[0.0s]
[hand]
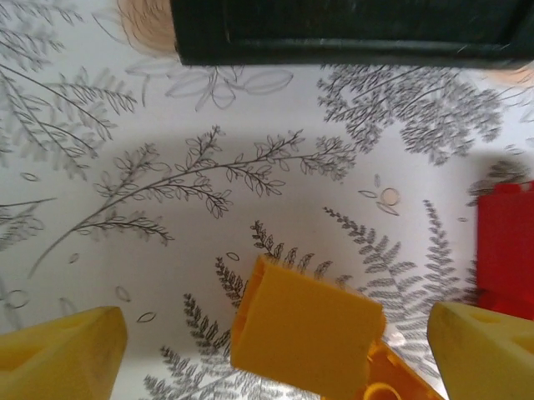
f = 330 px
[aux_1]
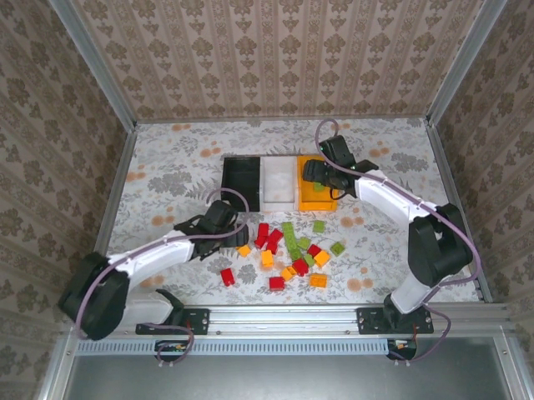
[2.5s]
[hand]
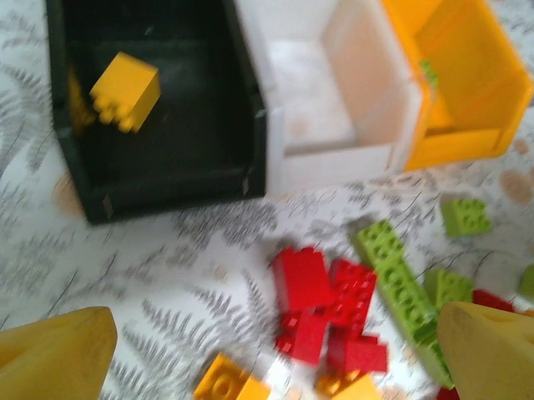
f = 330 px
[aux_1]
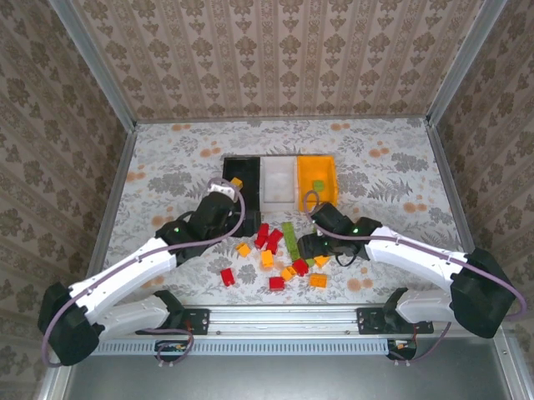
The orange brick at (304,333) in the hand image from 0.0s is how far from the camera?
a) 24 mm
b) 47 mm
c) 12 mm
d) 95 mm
d
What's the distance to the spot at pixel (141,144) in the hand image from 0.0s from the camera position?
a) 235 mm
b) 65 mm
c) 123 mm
c
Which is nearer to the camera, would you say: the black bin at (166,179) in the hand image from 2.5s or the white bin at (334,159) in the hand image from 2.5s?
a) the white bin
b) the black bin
b
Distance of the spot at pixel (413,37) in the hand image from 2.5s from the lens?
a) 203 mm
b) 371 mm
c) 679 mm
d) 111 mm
b
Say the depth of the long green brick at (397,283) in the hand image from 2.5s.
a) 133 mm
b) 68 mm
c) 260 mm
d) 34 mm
c
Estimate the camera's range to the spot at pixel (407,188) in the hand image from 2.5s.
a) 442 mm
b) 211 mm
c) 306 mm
c
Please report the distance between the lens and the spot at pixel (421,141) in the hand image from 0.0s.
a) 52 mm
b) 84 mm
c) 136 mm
c
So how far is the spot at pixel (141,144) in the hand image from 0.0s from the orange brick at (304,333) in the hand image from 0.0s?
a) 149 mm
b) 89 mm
b
